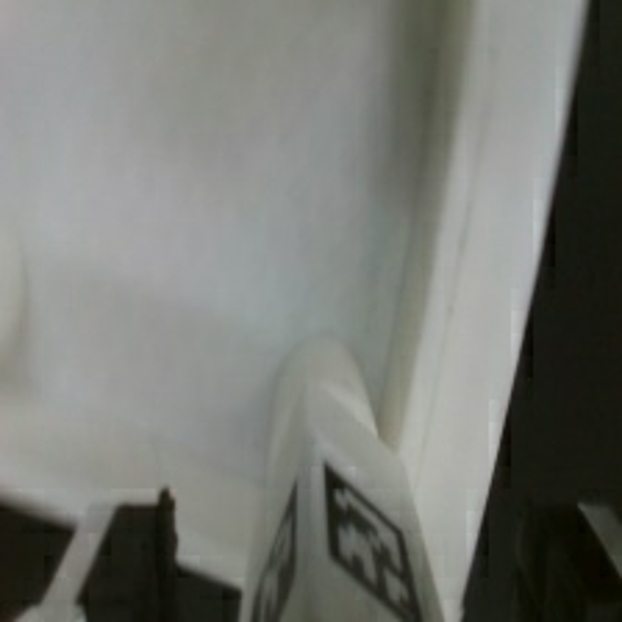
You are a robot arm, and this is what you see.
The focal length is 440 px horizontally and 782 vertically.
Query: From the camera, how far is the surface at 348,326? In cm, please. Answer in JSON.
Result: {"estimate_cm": 15}
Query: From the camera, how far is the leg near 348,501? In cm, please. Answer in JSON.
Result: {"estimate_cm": 8}
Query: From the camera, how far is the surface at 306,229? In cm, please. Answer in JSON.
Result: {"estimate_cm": 14}
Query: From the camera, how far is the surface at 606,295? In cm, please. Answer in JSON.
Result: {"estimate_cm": 15}
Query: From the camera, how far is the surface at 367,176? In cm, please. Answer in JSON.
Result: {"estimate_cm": 14}
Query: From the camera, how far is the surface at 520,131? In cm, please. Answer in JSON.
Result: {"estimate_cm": 11}
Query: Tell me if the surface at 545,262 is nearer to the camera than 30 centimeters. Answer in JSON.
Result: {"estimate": true}
